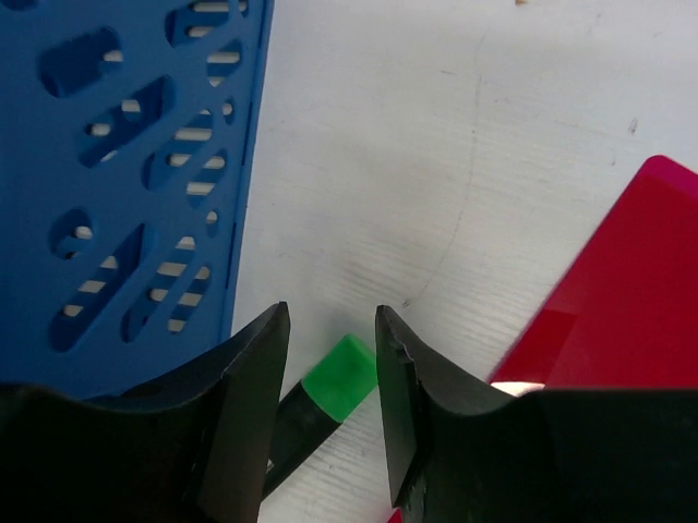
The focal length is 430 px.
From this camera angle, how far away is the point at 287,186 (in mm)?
218

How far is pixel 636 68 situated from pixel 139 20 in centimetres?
20.9

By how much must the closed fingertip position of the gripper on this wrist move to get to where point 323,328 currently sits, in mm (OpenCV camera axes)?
(-6, 13, 60)

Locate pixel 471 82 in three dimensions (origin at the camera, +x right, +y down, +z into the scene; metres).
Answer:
(0.060, -0.091, 0.207)

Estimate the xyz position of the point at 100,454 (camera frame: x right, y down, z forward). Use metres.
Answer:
(-0.026, 0.020, 0.045)

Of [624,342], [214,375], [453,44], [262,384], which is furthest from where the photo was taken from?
[453,44]

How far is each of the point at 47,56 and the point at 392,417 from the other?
0.125 meters

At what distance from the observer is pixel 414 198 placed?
0.207 meters

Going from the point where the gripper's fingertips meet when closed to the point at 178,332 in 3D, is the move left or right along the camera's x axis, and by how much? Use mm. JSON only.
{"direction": "left", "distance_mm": 63}

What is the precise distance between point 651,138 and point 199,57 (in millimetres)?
199

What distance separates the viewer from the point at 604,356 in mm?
184

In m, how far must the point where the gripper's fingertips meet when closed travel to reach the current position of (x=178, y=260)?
0.067

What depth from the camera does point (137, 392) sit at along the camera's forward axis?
7.6 cm

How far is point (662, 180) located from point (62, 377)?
0.786 ft

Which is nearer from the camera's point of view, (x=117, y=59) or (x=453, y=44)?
(x=117, y=59)

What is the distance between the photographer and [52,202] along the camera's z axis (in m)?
0.106

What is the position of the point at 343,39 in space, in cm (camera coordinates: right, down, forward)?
(-0.3, -11.8, 22.0)

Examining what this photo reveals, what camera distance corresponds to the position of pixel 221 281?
7.99 inches

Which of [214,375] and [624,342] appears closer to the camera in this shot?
[214,375]

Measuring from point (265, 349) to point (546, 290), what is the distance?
139 millimetres

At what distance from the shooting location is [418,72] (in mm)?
212

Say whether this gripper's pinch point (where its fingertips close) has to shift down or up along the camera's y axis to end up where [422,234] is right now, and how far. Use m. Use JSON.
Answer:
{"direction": "up", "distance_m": 0.032}

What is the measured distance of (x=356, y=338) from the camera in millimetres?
202

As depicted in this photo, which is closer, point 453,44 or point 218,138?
point 218,138

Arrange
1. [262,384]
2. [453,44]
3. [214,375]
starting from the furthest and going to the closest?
[453,44]
[262,384]
[214,375]

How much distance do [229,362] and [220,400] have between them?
18 mm

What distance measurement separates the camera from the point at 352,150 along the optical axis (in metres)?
0.214
